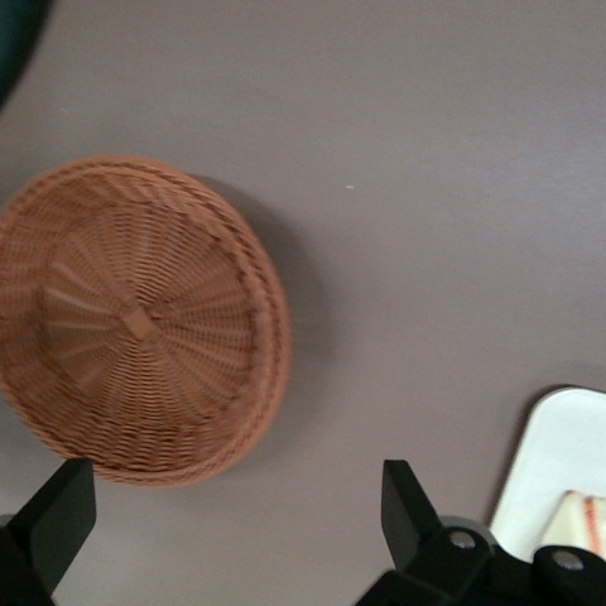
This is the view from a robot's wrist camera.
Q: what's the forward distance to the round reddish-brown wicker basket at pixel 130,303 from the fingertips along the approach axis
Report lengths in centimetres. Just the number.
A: 29.8
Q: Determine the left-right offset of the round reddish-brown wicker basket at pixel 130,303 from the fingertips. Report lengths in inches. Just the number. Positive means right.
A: -4.9
